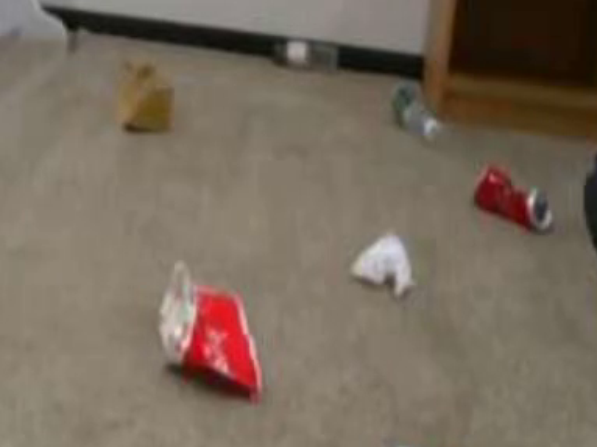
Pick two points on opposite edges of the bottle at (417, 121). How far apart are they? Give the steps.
Actual span ≈ 14.0 cm
Edge pixels: (397, 88), (430, 141)
Apparent span = sqrt((430 - 397)^2 + (141 - 88)^2) = 62 px
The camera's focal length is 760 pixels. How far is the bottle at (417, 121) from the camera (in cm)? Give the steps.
Distance = focal length * actual span / apparent span = 760 * 14.0 / 62 = 171.6 cm
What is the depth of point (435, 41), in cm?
176.8
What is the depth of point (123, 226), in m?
1.13
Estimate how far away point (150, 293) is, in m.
0.97
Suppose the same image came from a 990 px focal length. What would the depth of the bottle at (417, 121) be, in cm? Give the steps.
Distance = focal length * actual span / apparent span = 990 * 14.0 / 62 = 223.5 cm
